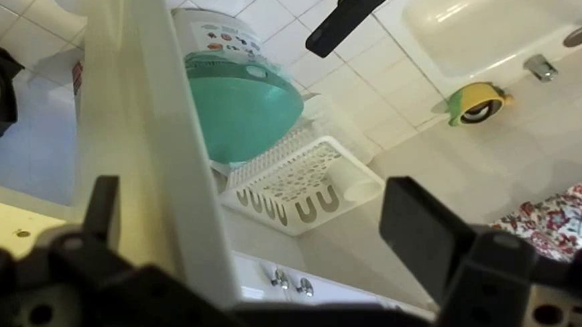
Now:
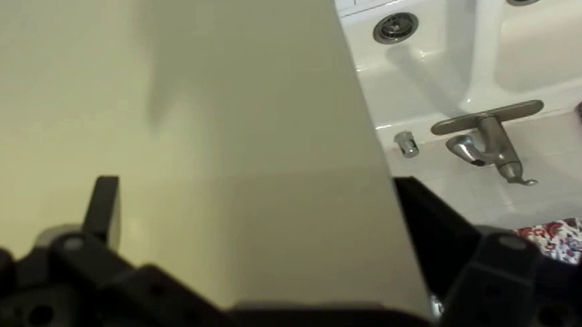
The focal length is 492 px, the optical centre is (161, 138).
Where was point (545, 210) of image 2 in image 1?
out of view
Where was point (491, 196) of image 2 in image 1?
out of view
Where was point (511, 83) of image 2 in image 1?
out of view
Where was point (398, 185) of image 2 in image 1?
on the gripper
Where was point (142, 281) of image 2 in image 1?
on the gripper
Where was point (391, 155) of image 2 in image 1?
[525, 83]
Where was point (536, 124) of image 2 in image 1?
out of view
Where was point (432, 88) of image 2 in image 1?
[550, 0]
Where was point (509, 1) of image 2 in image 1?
out of view
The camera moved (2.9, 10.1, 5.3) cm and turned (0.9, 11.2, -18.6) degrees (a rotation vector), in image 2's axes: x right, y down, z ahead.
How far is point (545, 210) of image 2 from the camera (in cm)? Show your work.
In image 1: out of view, so can't triangulate
Estimated depth: about 131.0 cm
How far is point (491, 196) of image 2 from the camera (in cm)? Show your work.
In image 1: out of view, so can't triangulate
Estimated depth: about 134.1 cm
